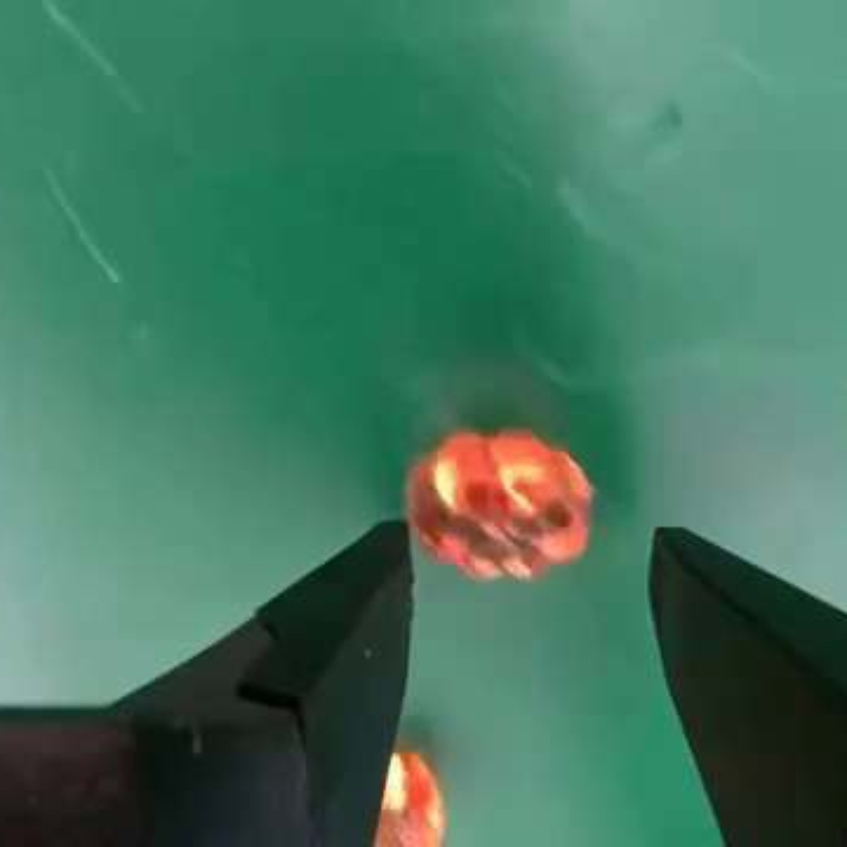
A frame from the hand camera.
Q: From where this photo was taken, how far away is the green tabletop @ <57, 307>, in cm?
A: 9.8 cm.
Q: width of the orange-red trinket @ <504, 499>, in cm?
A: 2.6 cm.
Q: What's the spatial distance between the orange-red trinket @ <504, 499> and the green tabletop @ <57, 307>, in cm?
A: 6.4 cm.
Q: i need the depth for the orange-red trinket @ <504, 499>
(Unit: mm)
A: 106 mm.
